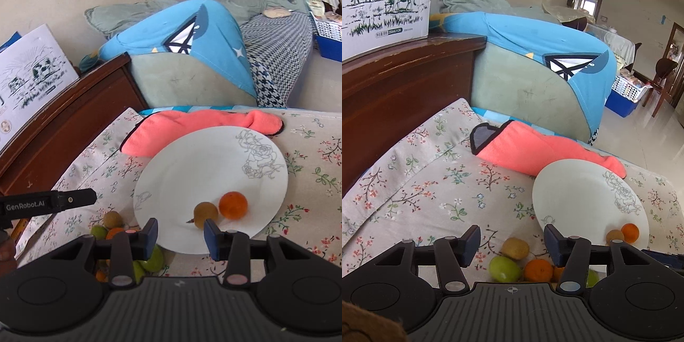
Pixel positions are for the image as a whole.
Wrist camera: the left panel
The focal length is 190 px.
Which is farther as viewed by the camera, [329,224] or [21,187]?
[21,187]

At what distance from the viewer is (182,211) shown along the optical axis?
23.4cm

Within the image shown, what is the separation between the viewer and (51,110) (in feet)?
1.157

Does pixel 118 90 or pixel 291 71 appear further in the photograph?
pixel 291 71

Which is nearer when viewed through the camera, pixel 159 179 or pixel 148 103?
pixel 159 179

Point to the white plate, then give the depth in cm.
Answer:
[195,168], 27.9 cm

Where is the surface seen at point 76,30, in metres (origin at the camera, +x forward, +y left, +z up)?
(0.610, 0.413, 0.608)

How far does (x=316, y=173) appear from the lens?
193 mm

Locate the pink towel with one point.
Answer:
(181, 126)

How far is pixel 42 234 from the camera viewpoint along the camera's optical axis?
0.347 metres

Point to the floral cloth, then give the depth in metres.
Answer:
(340, 184), 0.167 metres

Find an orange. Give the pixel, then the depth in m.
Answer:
(232, 205), 0.184 m

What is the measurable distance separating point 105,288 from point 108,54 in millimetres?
614

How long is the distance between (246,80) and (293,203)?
26.1cm

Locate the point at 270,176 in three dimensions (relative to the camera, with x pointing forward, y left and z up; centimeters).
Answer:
(20.6, -11.5, -0.7)

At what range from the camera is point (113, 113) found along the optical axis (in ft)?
1.594

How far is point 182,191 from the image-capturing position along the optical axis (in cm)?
25.8

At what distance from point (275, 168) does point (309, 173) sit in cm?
4.8

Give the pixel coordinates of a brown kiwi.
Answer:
(205, 215)

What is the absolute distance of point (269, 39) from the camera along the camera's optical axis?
1.710 feet

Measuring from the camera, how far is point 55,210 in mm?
153

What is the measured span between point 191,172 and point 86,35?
80.1 cm
